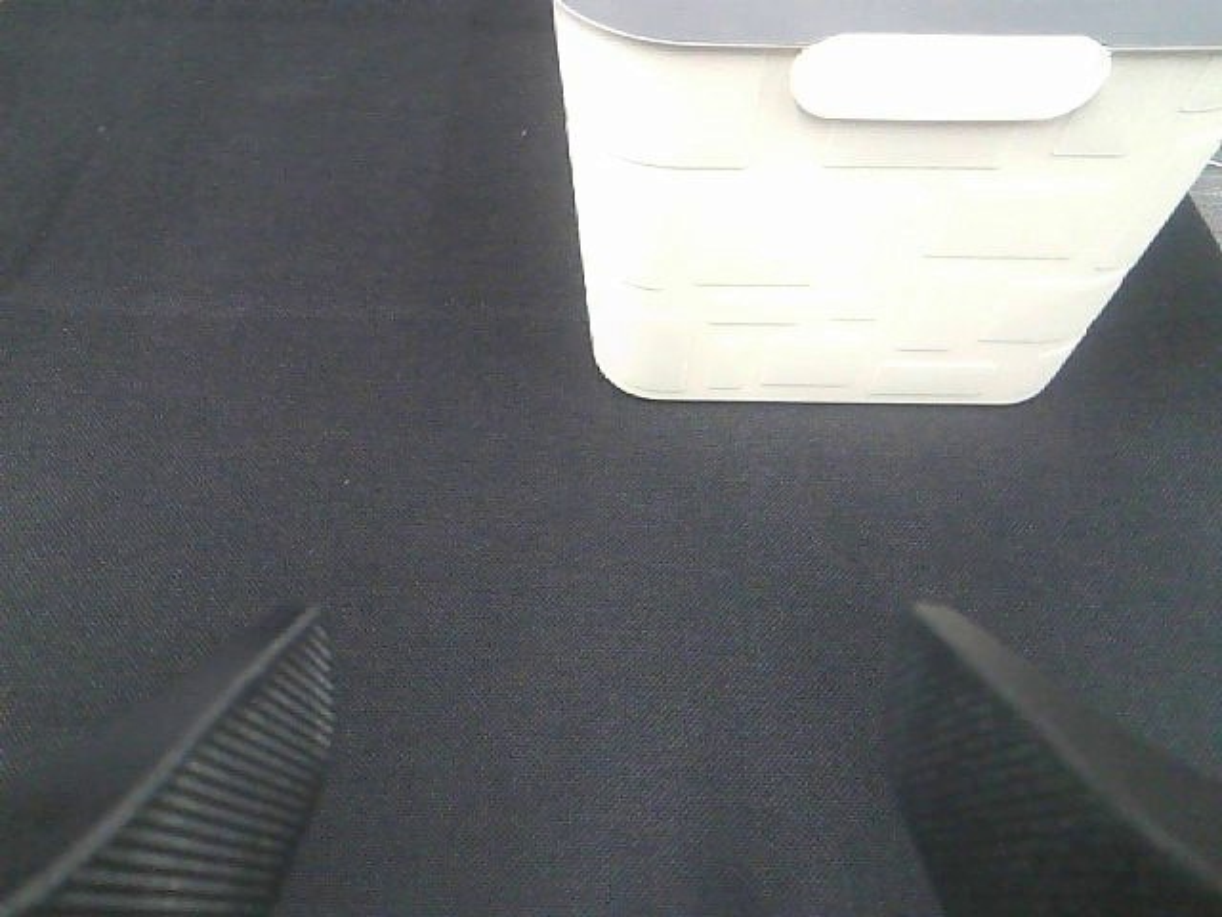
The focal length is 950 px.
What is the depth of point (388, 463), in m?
0.395
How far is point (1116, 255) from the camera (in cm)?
33.7
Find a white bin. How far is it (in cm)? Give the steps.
Location: (842, 249)
Edges: (575, 202), (1179, 202)
Span in the image = 1179 − 575 = 604 px
Actual span ≈ 20.1 cm
Distance from the camera = focal length × actual span / span in the image = 950 × 20.1 / 604 = 31.6 cm
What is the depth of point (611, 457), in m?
0.398
